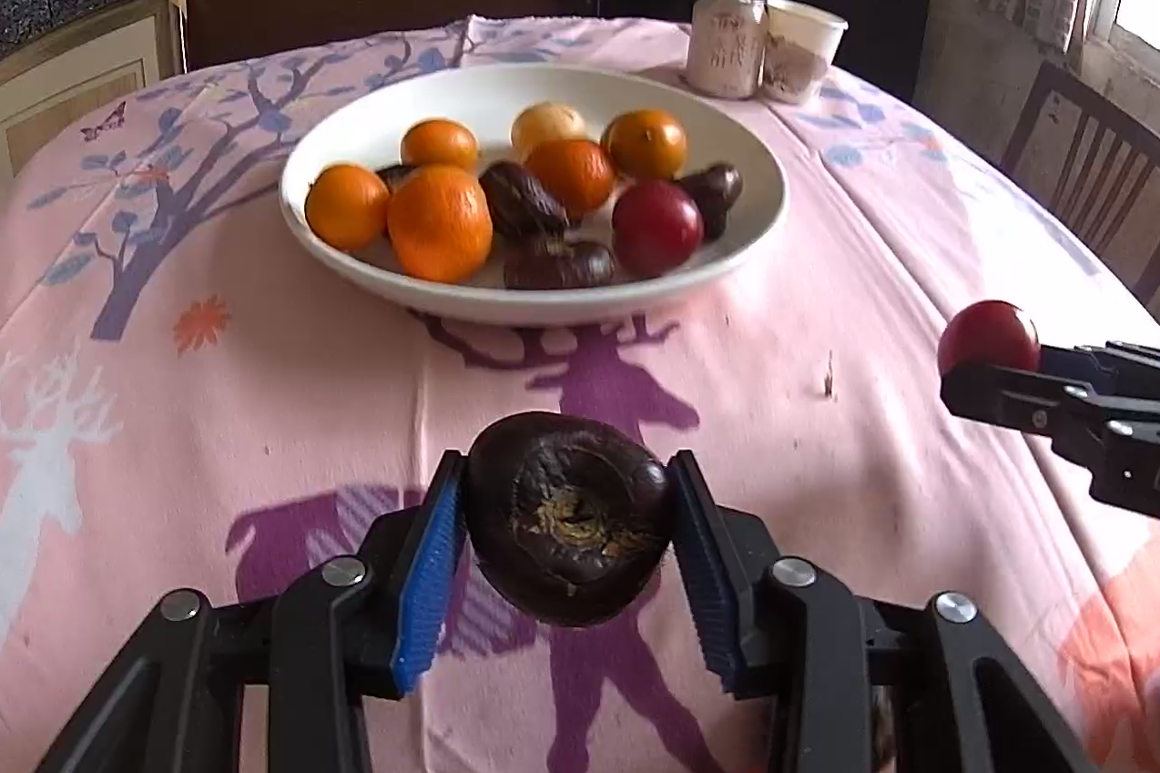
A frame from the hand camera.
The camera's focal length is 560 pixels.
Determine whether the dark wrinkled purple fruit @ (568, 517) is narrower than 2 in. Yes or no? yes
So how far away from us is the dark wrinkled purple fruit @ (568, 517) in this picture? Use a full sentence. In this image, the depth of the dark wrinkled purple fruit @ (568, 517) is roughly 100 mm.
